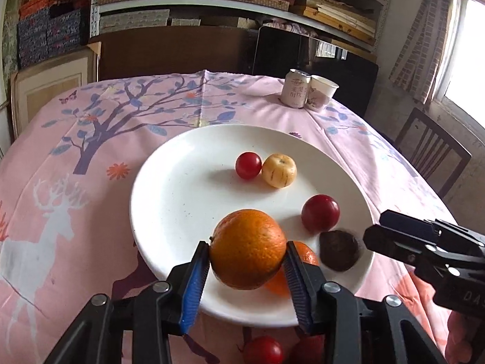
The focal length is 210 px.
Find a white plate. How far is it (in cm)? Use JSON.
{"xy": [188, 184], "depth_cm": 23.2}
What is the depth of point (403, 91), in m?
1.083
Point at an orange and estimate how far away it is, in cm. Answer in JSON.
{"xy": [248, 241], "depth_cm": 10.3}
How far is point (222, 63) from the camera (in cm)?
101.6
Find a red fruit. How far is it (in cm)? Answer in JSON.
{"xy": [263, 353], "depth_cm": 11.4}
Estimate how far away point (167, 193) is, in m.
0.210
